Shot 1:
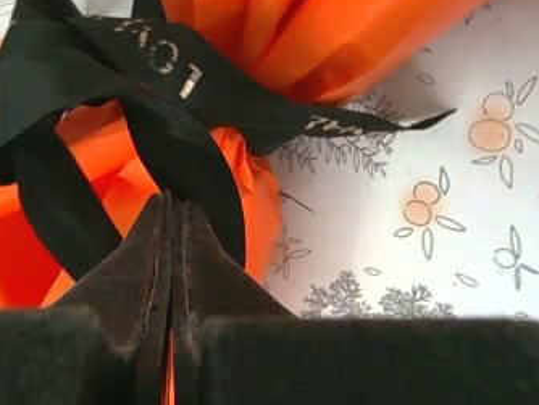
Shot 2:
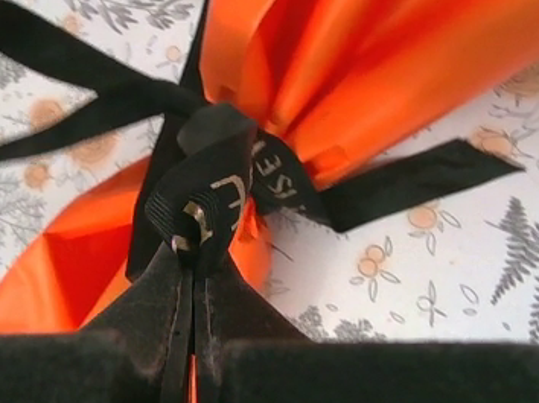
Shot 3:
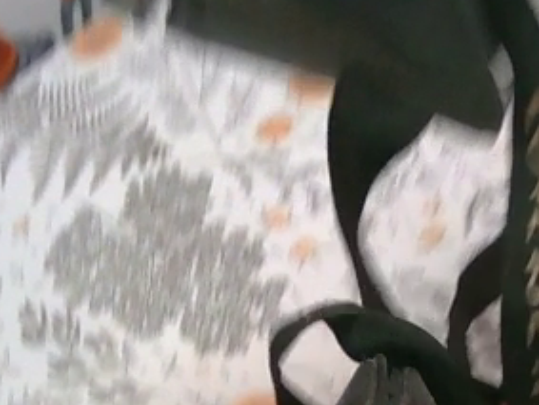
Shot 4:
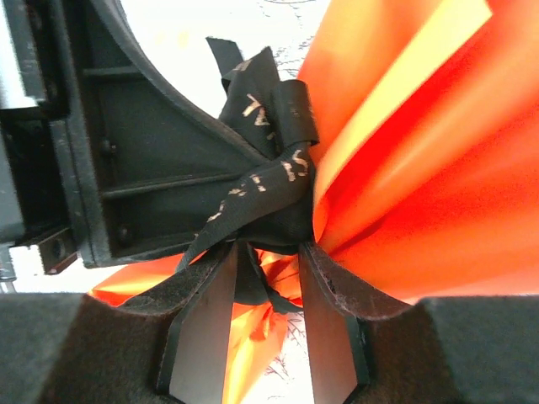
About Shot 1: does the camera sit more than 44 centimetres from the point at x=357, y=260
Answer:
No.
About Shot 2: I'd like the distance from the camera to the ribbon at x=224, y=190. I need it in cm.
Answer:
11.9
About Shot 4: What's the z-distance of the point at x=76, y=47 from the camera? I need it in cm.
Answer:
9.8
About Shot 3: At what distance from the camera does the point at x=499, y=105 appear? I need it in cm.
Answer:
17.2
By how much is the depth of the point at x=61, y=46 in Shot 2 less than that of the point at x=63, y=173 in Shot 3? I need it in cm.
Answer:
25.7
